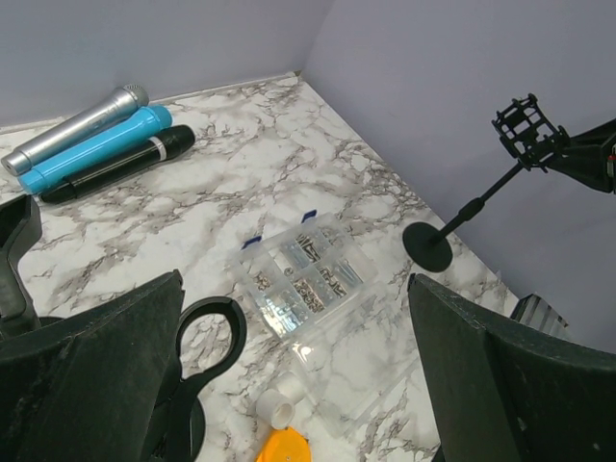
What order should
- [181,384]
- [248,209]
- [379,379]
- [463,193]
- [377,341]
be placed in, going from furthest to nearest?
1. [463,193]
2. [248,209]
3. [377,341]
4. [379,379]
5. [181,384]

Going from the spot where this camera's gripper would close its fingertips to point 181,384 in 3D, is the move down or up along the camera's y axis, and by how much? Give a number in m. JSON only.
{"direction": "down", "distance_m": 0.066}

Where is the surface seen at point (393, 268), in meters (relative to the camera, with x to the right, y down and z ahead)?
(0.148, 0.058, 0.674)

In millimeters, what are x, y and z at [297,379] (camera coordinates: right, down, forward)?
(-15, 172, 450)

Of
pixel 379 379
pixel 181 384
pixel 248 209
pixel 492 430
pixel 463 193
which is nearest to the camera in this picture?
pixel 492 430

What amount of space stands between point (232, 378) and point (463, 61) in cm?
67.6

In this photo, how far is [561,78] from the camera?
0.619m

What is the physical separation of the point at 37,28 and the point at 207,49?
272 mm

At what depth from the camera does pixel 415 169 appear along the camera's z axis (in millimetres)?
858

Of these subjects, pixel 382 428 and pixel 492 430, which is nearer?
pixel 492 430

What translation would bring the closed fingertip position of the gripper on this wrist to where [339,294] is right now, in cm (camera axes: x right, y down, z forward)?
(5.1, 7.2, 43.6)

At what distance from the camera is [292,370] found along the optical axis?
1.612ft

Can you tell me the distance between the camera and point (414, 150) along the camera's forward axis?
841 mm

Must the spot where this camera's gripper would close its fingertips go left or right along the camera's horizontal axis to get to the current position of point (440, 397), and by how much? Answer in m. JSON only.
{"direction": "right", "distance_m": 0.046}

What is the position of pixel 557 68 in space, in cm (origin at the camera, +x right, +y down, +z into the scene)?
(40.9, -27.6, 61.7)

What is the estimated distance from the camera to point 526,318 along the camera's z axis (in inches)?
29.63

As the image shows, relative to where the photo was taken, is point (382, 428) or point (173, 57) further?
point (173, 57)

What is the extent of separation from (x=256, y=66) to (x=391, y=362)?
2.117 feet

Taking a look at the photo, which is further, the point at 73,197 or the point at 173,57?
the point at 173,57

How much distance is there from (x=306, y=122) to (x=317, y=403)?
56.5cm

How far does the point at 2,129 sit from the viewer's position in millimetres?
511

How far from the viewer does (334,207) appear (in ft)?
2.294

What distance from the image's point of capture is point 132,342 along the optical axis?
0.108 meters

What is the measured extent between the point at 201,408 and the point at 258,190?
35.4cm

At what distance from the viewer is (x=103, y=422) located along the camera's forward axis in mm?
94

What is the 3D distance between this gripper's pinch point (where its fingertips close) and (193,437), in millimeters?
331

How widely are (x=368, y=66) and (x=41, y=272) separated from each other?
28.41 inches
